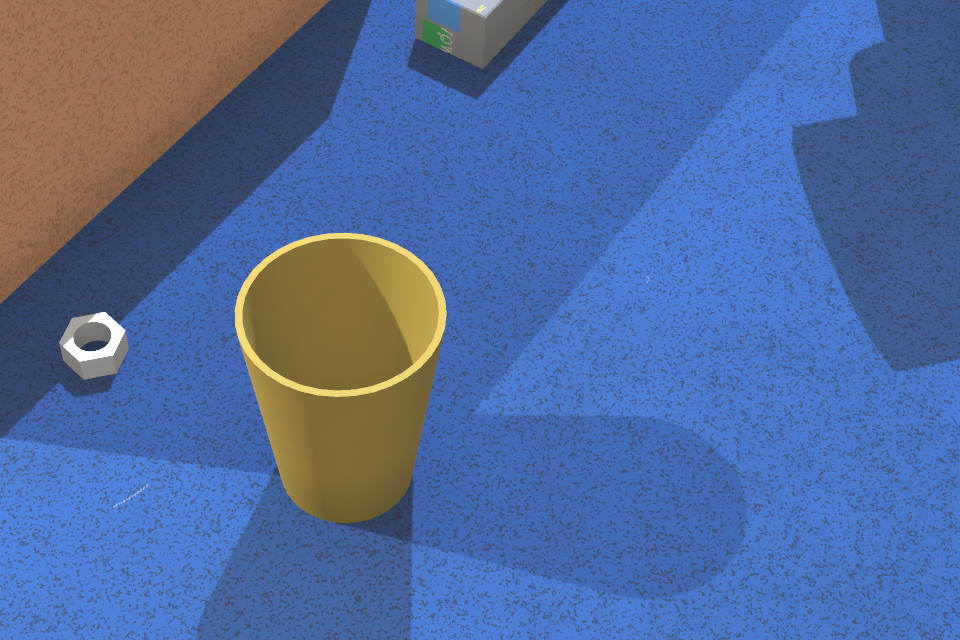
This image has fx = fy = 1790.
If I'm looking through this camera, how far away is the nut at (94, 332)?
A: 37 cm
B: 82 cm
Answer: B: 82 cm
What depth does the camera see the cup at (342, 342) at?
A: 28 cm
B: 17 cm
C: 76 cm
D: 46 cm
Answer: C: 76 cm
So how far away from us is the point at (62, 10) in this picture?
A: 36 cm
B: 77 cm
Answer: B: 77 cm
For this image, determine the depth of the point at (271, 35).
A: 168 cm
B: 94 cm
C: 301 cm
D: 539 cm
Answer: B: 94 cm
How far away from the viewer does the point at (311, 481) sit?
A: 18 cm
B: 74 cm
C: 148 cm
D: 37 cm
Answer: B: 74 cm
